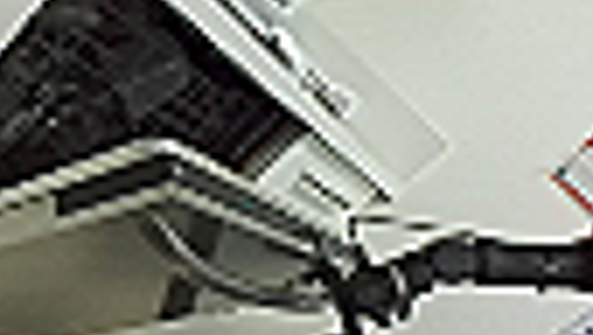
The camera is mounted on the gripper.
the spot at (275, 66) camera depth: 3 ft
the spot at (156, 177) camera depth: 2 ft
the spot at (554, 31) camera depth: 5 ft
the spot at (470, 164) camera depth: 5 ft
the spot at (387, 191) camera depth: 6 ft
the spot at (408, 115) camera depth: 6 ft
